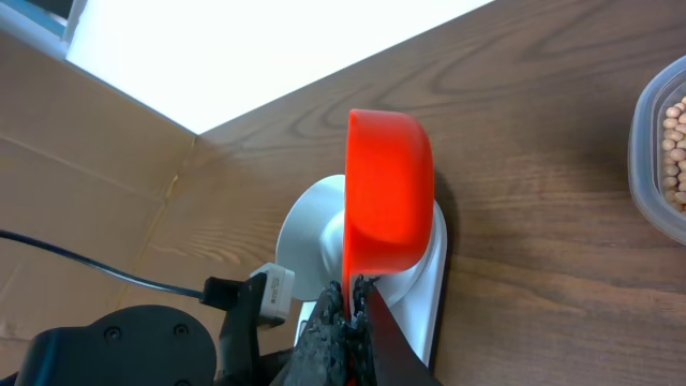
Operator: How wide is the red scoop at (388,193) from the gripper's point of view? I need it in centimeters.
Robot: 2.5 centimeters.
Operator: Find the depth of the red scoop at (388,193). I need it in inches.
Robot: 3.6 inches.
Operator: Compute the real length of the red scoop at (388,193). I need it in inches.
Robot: 1.8 inches.
